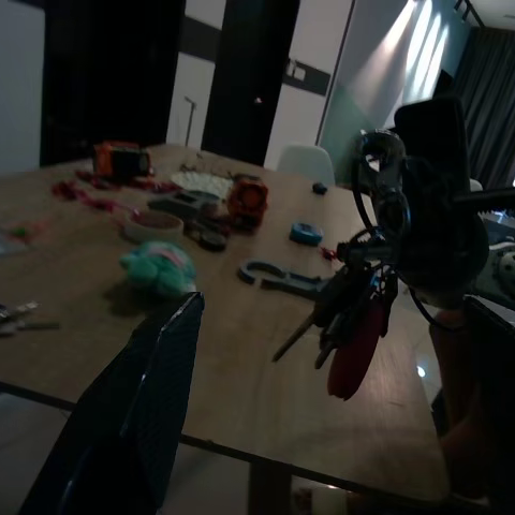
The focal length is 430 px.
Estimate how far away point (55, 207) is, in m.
0.598
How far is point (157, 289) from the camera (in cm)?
43.8
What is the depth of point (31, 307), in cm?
38.1
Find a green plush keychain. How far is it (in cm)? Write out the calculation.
Pixel: (160, 267)
Edges: (126, 269), (194, 269)
Span in the image = 194 - 126 = 68 px
True span: about 7.6 cm
Distance from the camera = focal length * true span / span in the image = 430 * 7.6 / 68 = 48.1 cm
